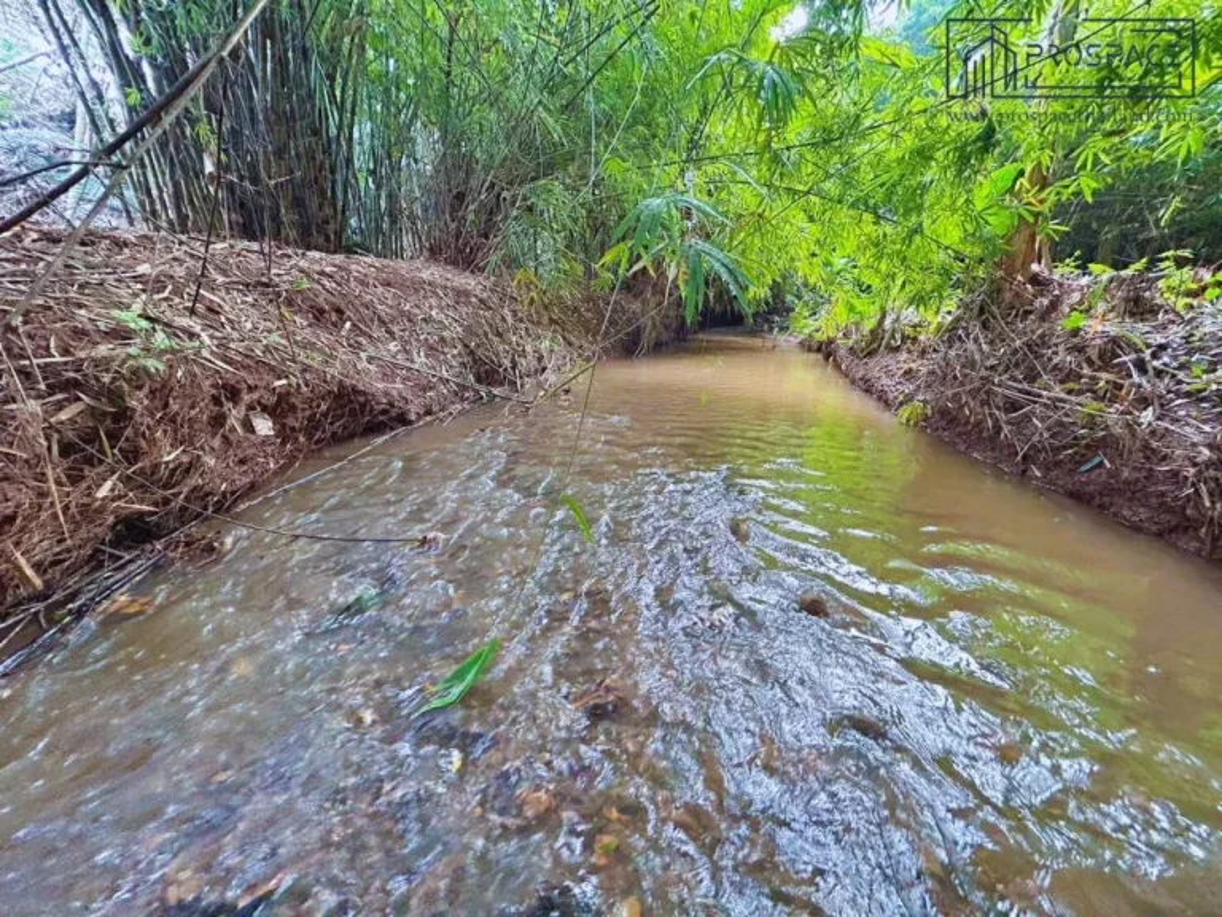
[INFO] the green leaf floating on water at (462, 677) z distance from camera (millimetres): 834
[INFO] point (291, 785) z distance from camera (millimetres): 712
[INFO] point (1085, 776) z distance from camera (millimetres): 755
